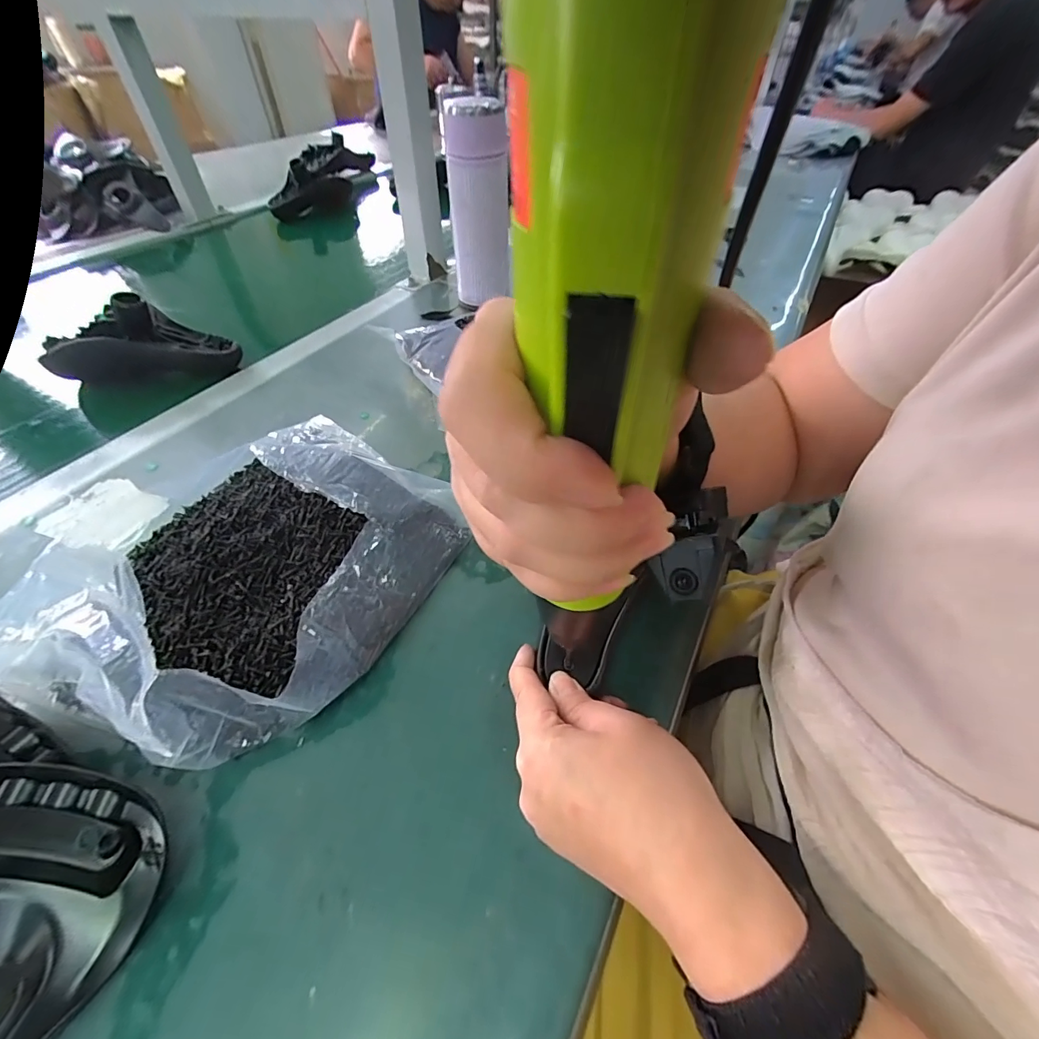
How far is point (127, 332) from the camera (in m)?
0.465
